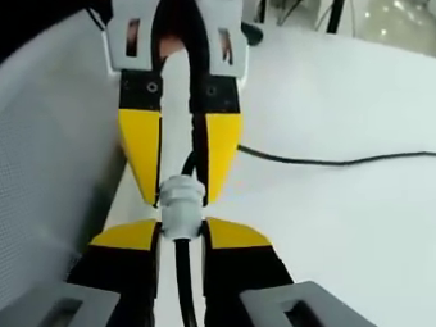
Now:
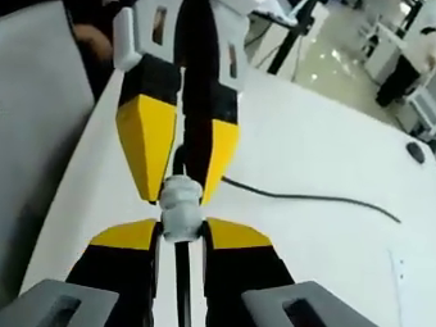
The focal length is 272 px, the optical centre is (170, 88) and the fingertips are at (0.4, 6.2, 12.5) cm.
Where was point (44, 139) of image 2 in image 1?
[102, 137]
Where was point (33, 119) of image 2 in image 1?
[88, 121]
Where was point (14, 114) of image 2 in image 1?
[65, 121]
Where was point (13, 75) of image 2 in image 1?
[56, 86]
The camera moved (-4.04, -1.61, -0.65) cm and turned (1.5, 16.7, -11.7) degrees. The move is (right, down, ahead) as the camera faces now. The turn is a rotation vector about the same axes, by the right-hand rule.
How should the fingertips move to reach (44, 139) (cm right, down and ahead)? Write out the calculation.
In image 1: (102, 137)
Lens distortion: too large to triangulate
Estimated depth ≈ 29.9 cm
Right of the camera ≈ -15.3 cm
Down from the camera ≈ 6.1 cm
From the fingertips = (right, down, depth) − fingertips = (-15.3, 6.1, 29.9) − (0.4, 6.2, 12.5) = (-15.7, -0.1, 17.4) cm
Would closing now pinch that exact spot? no
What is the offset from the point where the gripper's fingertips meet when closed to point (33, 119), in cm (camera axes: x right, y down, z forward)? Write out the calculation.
In image 1: (88, 121)
Lens distortion: too large to triangulate
Estimated depth ≈ 28.5 cm
Right of the camera ≈ -15.8 cm
Down from the camera ≈ 3.6 cm
From the fingertips = (right, down, depth) − fingertips = (-15.8, 3.6, 28.5) − (0.4, 6.2, 12.5) = (-16.2, -2.6, 16.0) cm
Would closing now pinch that exact spot? no
